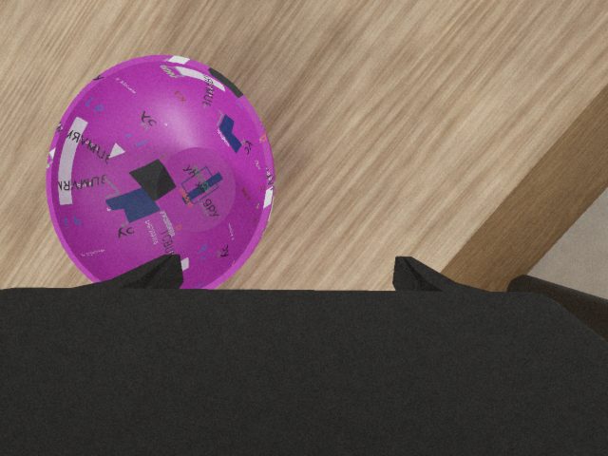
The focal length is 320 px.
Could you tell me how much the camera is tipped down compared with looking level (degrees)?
80
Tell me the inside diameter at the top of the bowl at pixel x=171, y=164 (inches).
5.9
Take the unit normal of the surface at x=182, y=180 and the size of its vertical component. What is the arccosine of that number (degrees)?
0
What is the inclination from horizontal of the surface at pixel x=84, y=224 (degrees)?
66
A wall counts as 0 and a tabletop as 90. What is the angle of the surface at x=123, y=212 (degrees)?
46
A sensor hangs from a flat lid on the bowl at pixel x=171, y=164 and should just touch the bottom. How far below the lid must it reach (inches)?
2.1
